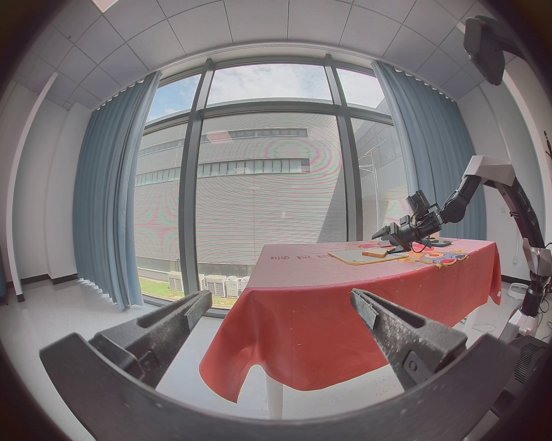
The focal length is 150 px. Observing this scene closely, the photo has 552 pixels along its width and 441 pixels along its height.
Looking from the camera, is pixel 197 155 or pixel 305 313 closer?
pixel 305 313

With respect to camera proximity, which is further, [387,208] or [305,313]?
[387,208]

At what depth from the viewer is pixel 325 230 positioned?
1214mm

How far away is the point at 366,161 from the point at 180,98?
1966mm

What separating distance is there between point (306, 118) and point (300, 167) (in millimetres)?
497

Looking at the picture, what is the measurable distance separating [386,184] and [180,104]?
217.0 cm

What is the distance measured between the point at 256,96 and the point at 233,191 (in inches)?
38.60

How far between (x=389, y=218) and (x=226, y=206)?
1.472 metres

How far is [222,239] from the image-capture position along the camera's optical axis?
1.208 m

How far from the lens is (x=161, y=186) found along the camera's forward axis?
1169 mm

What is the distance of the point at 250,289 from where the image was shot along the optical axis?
0.810 feet

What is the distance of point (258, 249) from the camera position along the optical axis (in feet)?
3.958

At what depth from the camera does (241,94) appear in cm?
121.3

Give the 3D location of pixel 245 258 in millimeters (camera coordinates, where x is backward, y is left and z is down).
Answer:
(-1210, 243, 329)

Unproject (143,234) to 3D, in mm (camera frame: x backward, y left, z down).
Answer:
(-1171, 1275, 156)

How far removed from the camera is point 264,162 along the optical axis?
1.206 meters

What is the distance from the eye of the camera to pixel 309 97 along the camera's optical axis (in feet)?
3.963

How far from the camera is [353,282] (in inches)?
9.81

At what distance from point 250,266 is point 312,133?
127.2 centimetres

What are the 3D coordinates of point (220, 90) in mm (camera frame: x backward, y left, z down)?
(-1222, 565, -1335)

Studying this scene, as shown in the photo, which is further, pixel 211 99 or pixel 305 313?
pixel 211 99
